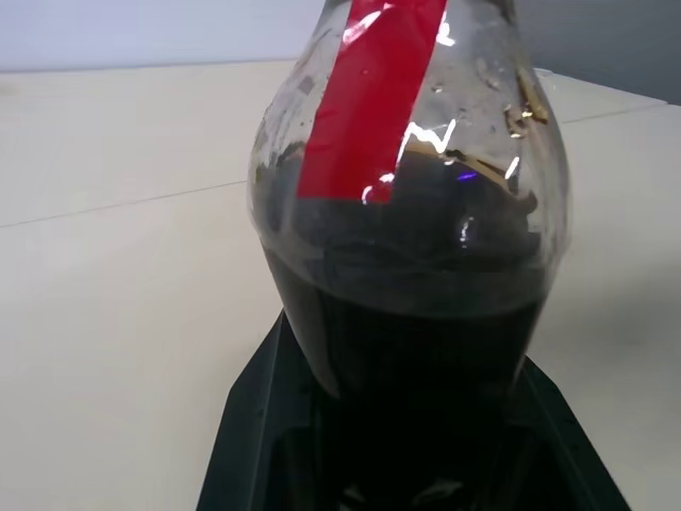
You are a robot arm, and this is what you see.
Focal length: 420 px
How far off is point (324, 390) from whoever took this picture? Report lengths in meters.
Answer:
0.065 m, roughly.
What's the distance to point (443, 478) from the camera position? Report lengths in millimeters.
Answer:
Approximately 65 mm.
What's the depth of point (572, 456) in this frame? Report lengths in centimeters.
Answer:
Looks like 6.1 cm.
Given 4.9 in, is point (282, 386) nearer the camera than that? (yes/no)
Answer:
Yes
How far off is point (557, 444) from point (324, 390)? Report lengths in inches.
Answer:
About 1.4 in, straight-line.
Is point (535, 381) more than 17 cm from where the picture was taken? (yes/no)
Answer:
No
